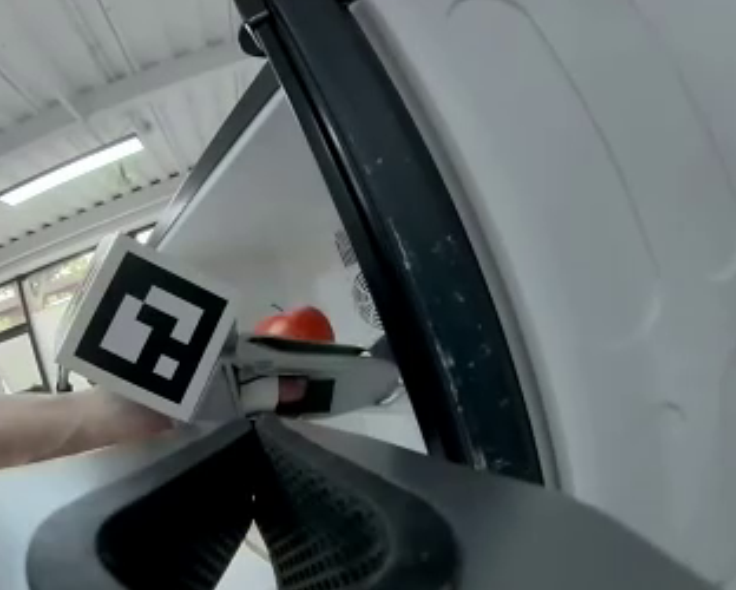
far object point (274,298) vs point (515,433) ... Point (274,298).
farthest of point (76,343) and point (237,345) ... Point (237,345).
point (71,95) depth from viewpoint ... 154.1 centimeters.
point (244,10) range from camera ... 11.7 centimeters.
